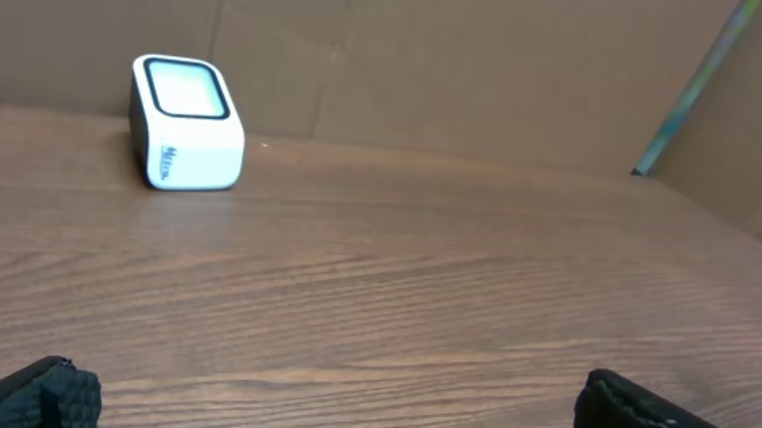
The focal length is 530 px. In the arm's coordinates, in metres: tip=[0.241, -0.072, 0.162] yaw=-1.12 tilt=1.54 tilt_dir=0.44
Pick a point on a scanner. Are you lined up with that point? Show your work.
Scanner: pixel (184, 124)
Where the gripper would land if lowered vertically: below the image
Gap right in the image: about -0.099 m
Gap up in the image: about 0.371 m
Image right, in the arm's axes = (cos(yaw), sin(yaw)) = (cos(-1.12), sin(-1.12)) = (0.436, -0.900)
Image up, in the arm's axes = (-sin(yaw), cos(yaw)) = (0.900, 0.436)
Move = gap right * image right + gap up * image up = -0.099 * (0.436, -0.900) + 0.371 * (0.900, 0.436) = (0.291, 0.251) m
Target = tip + move = (0.241, -0.072) + (0.291, 0.251) = (0.532, 0.179) m
Distance to move = sqrt(0.291^2 + 0.251^2) = 0.384 m
Lined up (within 0.02 m)? 0.384 >= 0.02, so no
